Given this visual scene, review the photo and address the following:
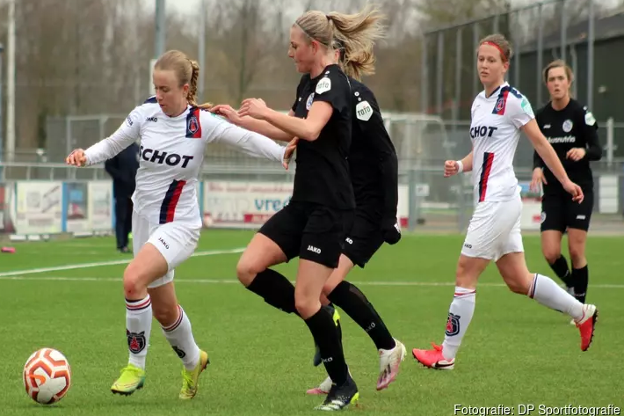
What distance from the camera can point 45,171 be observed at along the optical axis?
57.2 m

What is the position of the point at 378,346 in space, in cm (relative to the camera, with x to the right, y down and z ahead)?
(41, 85, 1490)

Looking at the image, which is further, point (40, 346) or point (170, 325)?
point (40, 346)

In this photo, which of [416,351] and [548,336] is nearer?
[416,351]

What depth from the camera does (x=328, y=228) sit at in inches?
516

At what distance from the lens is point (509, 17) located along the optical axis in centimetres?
7915

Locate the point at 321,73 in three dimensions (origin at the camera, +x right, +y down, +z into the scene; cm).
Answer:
(5, -74, 1329)

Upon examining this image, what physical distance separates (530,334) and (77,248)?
76.1ft

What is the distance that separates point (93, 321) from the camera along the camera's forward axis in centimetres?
2156

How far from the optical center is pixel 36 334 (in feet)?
64.6

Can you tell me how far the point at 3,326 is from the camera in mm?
20632

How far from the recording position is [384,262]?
37220 mm

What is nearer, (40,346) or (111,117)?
(40,346)

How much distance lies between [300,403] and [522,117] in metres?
3.74

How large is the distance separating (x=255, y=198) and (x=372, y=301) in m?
28.4

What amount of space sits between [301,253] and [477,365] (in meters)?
3.94

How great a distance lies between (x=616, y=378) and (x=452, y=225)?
4077 centimetres

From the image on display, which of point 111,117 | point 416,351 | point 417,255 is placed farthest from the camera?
point 111,117

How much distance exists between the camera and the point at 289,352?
1787cm

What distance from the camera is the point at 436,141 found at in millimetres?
73951

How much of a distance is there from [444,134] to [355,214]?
59.5 m

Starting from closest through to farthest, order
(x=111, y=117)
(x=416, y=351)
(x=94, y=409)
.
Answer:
1. (x=94, y=409)
2. (x=416, y=351)
3. (x=111, y=117)

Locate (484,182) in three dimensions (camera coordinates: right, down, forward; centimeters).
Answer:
(121, -18, 1686)
